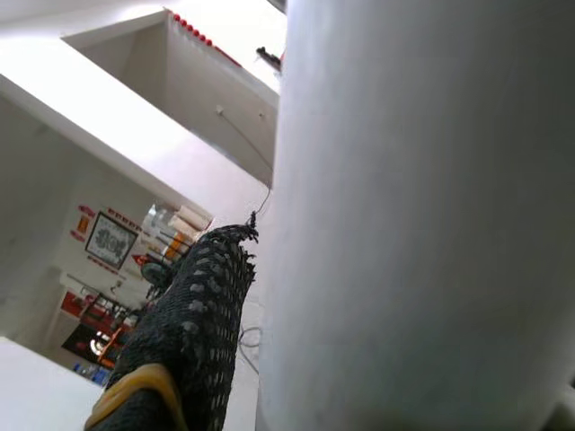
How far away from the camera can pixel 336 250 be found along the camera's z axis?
0.166 ft

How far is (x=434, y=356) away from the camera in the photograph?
49 millimetres

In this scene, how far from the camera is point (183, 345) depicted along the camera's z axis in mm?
66

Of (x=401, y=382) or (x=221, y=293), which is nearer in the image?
(x=401, y=382)

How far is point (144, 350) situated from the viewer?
6.5 cm

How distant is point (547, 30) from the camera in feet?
0.128

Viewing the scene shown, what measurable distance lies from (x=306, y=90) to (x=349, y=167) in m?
0.015

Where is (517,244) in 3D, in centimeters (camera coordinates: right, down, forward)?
(2.7, 0.4, 4.3)

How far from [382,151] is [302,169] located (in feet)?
0.049

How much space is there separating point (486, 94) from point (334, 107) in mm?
19

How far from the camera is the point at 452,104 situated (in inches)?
1.72

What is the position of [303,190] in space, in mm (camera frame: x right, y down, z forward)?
(3, -4, 62)

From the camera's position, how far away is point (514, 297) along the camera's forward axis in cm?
4.4

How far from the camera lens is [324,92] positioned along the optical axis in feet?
0.168

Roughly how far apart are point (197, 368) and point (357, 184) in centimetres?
4.4

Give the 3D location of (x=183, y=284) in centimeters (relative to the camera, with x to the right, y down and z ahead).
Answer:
(-2.1, 1.5, 7.4)

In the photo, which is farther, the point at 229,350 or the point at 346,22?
the point at 229,350

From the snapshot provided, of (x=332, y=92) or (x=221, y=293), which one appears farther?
(x=221, y=293)

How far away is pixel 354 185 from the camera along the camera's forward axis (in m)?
0.068

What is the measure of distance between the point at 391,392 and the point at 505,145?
0.036m
